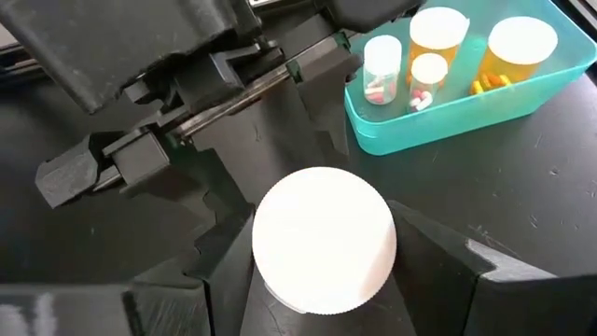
(1) Is distance camera to the surface at (496, 166) smaller than 55 centimetres?
Solution: Yes
(2) What's the camera's distance to the surface at (437, 100)? Answer in a sentence.
Solution: The camera sees the surface at (437, 100) at a depth of 29.7 centimetres.
(3) Now find how far the surface at (321, 127) is from the surface at (255, 248). Answer in a sentence.
Solution: The surface at (321, 127) lies at a distance from the surface at (255, 248) of about 6.6 centimetres.
(4) Camera-to-surface at (255, 248) range? Answer in a sentence.
Solution: The distance between the lens and the surface at (255, 248) is 9.3 centimetres.
(5) How much deeper does the surface at (227, 151) sit in the image than the surface at (135, 153)? Answer in a sentence.
Solution: The depth gap between the surface at (135, 153) and the farther surface at (227, 151) is 18.4 centimetres.
(6) In the actual world, the surface at (437, 100) is how far from the surface at (135, 153)? Answer in a sentence.
Solution: As the crow flies, the surface at (437, 100) to the surface at (135, 153) is 27.2 centimetres.
(7) How far do you reckon the surface at (227, 151) is from the surface at (496, 166)? Answer in a sentence.
Solution: The direct distance between the surface at (227, 151) and the surface at (496, 166) works out to 25.0 centimetres.
